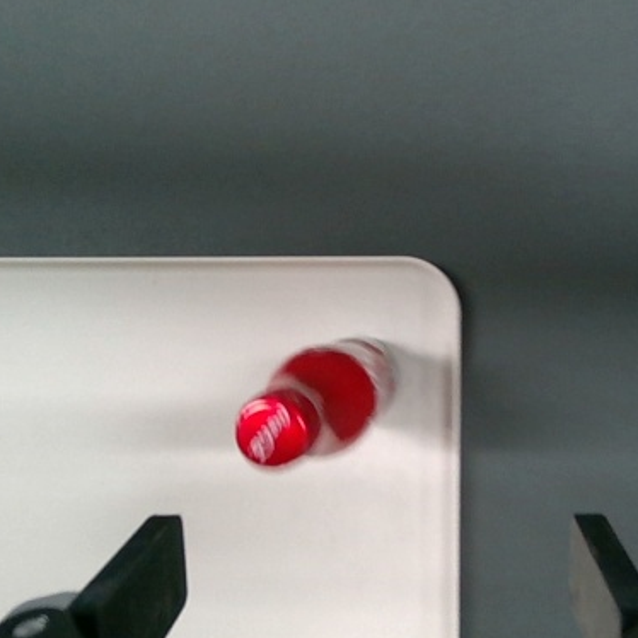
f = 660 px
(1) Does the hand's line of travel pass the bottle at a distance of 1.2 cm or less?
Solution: Nope.
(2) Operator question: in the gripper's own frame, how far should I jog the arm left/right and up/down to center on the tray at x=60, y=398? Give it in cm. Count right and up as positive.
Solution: [-22.0, -4.4]
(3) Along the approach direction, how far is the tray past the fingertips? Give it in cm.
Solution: 26.5
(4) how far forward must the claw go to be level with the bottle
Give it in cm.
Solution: 11.7
